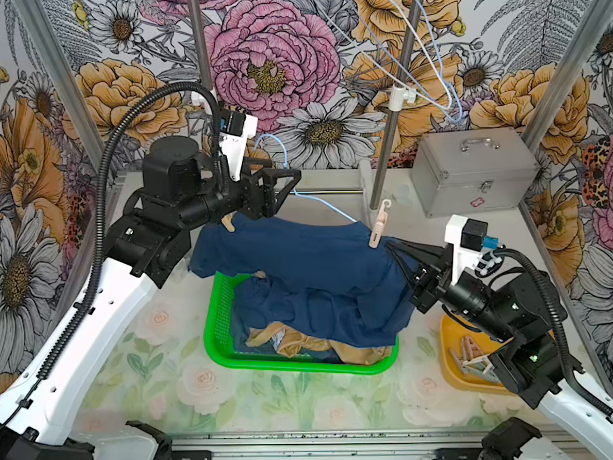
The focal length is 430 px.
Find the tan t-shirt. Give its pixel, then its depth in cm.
(288, 344), 80.4 cm
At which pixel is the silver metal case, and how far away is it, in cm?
(483, 178), 104.9 cm
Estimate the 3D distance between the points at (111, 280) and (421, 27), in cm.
84.5
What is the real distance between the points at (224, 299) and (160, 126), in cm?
53.2
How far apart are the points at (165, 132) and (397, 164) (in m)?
0.678
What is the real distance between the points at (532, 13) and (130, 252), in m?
0.960
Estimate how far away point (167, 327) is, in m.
0.937
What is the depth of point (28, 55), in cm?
90.9
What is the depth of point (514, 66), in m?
1.025
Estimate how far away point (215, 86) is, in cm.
105.9
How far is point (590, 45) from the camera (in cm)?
94.3
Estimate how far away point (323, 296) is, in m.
0.826
